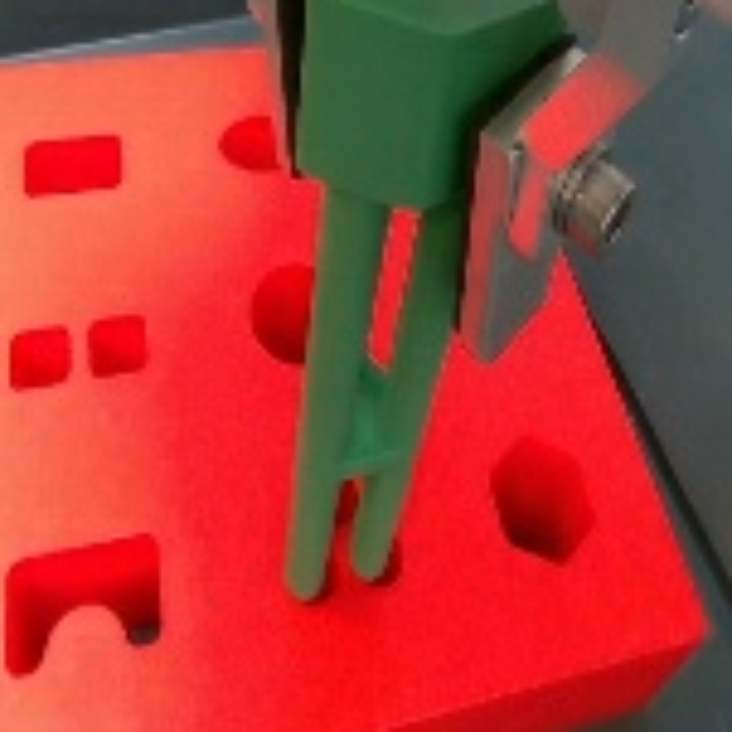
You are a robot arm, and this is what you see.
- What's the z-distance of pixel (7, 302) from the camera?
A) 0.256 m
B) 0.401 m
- A
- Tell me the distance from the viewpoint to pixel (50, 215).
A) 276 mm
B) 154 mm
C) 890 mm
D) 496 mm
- A
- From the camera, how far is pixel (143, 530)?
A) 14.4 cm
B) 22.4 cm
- B
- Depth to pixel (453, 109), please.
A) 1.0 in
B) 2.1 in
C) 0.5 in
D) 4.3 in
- D
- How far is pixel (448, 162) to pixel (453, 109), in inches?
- 0.3 in
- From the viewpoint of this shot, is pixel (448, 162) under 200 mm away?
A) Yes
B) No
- A
